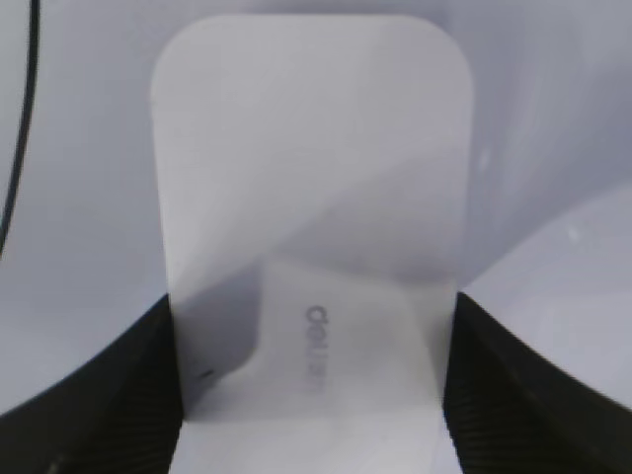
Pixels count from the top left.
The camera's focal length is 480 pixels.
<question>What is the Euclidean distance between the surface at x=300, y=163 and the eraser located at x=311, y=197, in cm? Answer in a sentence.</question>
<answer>The eraser located at x=311, y=197 lies at a distance from the surface at x=300, y=163 of about 0.7 cm.</answer>
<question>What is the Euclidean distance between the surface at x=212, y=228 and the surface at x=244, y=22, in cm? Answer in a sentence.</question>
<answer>The surface at x=244, y=22 lies at a distance from the surface at x=212, y=228 of about 3.9 cm.</answer>
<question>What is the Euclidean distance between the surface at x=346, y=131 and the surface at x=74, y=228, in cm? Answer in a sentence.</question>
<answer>The surface at x=74, y=228 lies at a distance from the surface at x=346, y=131 of about 9.4 cm.</answer>
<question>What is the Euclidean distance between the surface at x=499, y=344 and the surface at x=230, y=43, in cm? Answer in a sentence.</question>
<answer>The surface at x=230, y=43 lies at a distance from the surface at x=499, y=344 of about 7.4 cm.</answer>
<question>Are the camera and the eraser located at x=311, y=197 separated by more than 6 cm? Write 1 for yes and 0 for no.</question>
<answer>1</answer>
